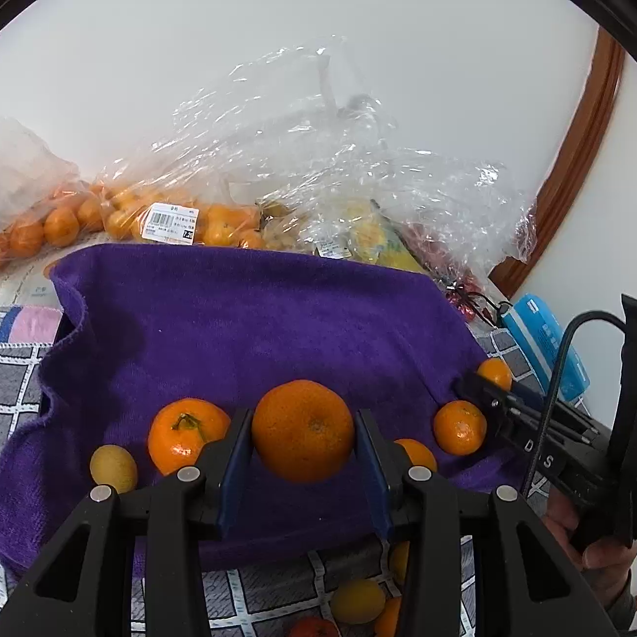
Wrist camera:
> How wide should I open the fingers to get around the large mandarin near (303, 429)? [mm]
I'd put it at 37 mm.
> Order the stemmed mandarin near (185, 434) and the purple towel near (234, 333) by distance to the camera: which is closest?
Closer: the stemmed mandarin
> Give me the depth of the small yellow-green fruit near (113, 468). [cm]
Looks like 10.9 cm.
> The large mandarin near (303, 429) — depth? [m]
Roughly 0.099 m from the viewpoint.
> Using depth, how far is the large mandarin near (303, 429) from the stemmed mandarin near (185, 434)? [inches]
About 2.1 in.
